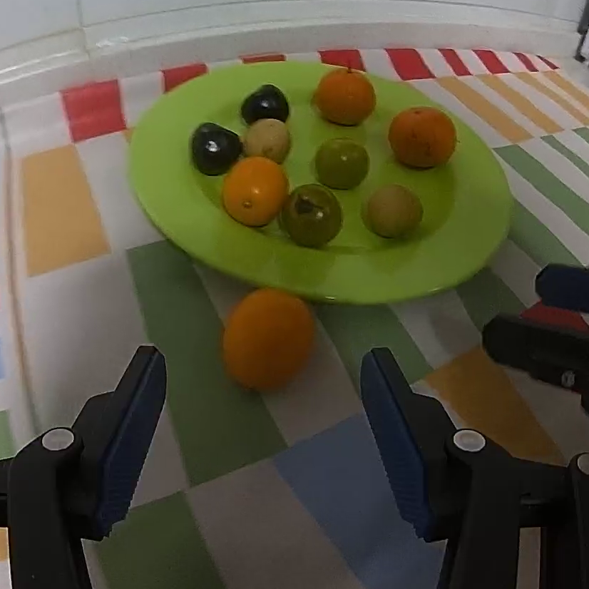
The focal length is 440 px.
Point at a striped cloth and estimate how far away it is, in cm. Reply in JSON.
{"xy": [16, 274], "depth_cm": 18.8}
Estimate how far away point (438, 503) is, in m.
0.064
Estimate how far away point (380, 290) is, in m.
0.175
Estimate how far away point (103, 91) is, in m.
0.275
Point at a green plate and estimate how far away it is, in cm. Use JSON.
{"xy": [468, 200], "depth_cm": 22.7}
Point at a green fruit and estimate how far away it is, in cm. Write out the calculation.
Position in the image: (309, 216)
Endpoints: (290, 194), (333, 237)
Span in the image = √((333 - 290)² + (237 - 194)²) = 61 px
Actual span ≈ 2.7 cm
Distance from the camera = focal length · actual span / span in the image = 440 · 2.7 / 61 = 19.5 cm
